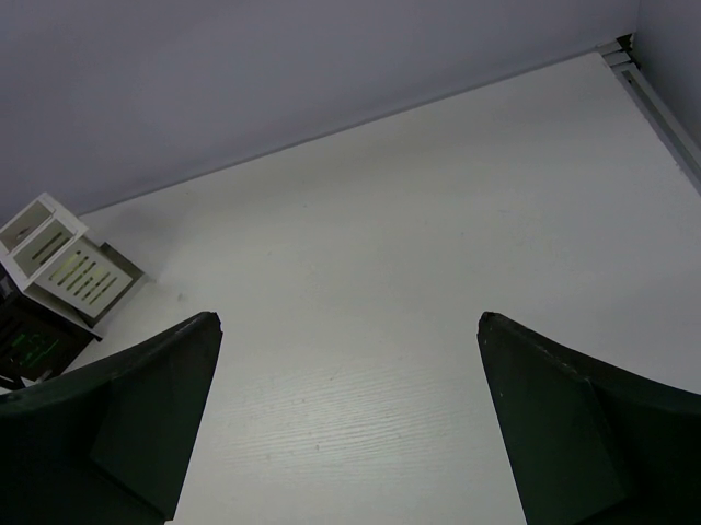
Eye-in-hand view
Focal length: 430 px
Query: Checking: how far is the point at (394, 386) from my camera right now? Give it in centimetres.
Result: 41.4 cm
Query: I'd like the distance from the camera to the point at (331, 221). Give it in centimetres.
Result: 57.2 cm
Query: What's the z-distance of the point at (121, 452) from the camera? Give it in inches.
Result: 3.4 in
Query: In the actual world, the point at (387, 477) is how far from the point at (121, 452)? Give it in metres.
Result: 0.330 m
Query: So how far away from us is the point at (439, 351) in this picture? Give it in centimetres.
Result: 41.7 cm
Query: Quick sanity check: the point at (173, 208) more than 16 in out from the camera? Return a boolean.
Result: true
